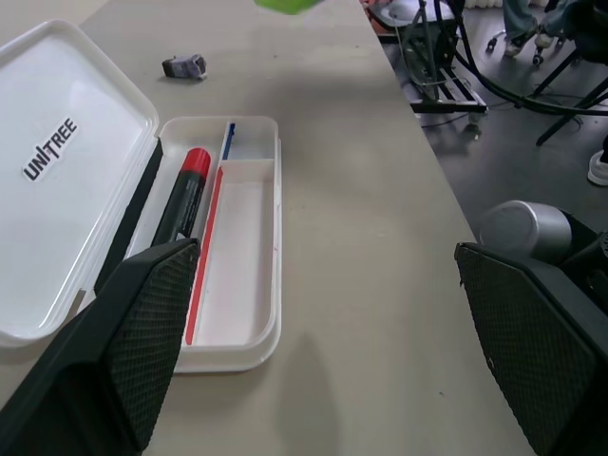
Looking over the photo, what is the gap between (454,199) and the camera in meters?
0.244

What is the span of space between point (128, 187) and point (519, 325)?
21.3 centimetres

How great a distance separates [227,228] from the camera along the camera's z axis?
0.711 feet

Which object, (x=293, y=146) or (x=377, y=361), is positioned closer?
(x=377, y=361)

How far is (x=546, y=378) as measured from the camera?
2.57 inches

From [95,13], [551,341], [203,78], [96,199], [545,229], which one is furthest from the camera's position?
[95,13]

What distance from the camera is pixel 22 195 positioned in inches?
6.41

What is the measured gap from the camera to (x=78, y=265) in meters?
0.174

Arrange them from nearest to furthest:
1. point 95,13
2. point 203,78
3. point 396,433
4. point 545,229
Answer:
point 396,433 < point 545,229 < point 203,78 < point 95,13

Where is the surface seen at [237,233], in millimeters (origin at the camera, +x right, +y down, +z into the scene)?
(-38, 2, 213)

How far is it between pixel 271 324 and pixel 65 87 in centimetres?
18.0

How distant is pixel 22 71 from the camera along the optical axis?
18.8cm

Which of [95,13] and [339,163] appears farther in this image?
[95,13]

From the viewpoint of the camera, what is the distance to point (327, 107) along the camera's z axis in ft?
1.055

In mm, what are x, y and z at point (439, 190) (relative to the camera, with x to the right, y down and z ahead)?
(89, -26, 249)

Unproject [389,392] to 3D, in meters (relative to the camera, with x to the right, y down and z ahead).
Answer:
(0.034, 0.065, 0.149)

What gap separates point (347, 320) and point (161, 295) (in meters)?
0.114

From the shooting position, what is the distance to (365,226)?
221mm

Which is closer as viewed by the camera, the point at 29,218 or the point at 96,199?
the point at 29,218

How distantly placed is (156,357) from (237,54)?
1.309 ft

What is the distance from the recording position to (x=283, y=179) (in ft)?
0.824

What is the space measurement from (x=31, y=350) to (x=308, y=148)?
0.202 m

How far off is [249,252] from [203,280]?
30 mm
